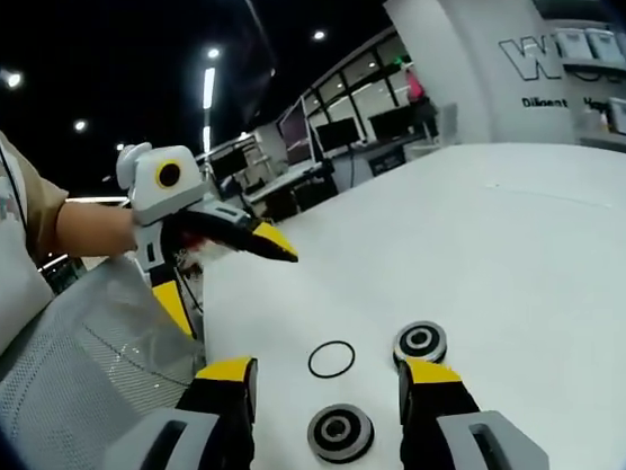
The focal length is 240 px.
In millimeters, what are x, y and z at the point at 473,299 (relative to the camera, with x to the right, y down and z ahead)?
(151, 60, 181)

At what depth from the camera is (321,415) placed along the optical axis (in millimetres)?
126

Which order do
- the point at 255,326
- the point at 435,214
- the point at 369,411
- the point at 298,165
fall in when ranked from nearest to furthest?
the point at 369,411 < the point at 255,326 < the point at 435,214 < the point at 298,165

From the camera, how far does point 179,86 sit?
7.335ft

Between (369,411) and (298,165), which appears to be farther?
(298,165)

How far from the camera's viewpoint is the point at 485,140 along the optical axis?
4.721ft

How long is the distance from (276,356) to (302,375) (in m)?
0.043

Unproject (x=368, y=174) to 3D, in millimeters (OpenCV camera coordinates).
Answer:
(456, -506, 1885)

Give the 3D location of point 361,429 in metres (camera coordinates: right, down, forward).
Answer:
(0.028, 0.119, 0.106)

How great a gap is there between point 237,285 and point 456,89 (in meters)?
2.138

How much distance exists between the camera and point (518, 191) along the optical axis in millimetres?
317

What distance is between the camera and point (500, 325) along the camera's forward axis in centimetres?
14.0

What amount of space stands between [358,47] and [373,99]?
0.845 m

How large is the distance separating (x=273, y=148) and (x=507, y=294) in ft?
14.503

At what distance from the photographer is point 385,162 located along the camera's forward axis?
1.906 m

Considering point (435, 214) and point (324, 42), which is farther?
point (324, 42)

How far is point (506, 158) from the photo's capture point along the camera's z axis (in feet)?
1.666

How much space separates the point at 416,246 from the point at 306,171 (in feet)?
1.599

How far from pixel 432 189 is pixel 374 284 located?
335 mm

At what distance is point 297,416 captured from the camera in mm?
145

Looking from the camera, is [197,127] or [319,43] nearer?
[319,43]

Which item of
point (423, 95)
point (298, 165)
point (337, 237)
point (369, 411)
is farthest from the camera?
point (423, 95)

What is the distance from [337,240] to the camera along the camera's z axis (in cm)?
42.5
